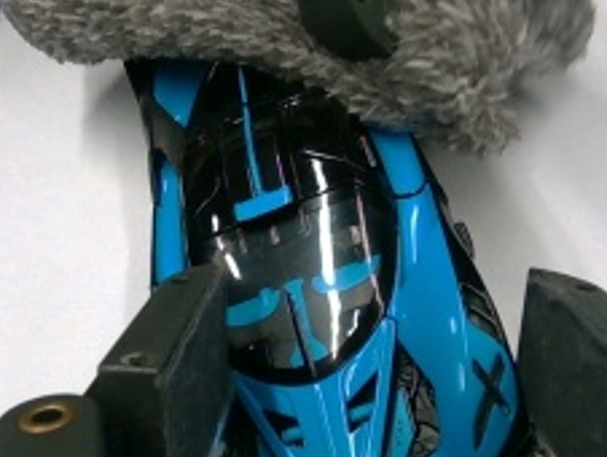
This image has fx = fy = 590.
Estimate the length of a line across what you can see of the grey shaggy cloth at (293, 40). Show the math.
Physical size ~ 15.5 cm
Endpoints: (17, 27), (578, 55)
Size in the image = sqrt((578 - 17)**2 + (55 - 27)**2) = 562 px
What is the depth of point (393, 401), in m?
0.08
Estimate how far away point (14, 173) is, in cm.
17.8
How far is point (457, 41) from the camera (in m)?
0.12
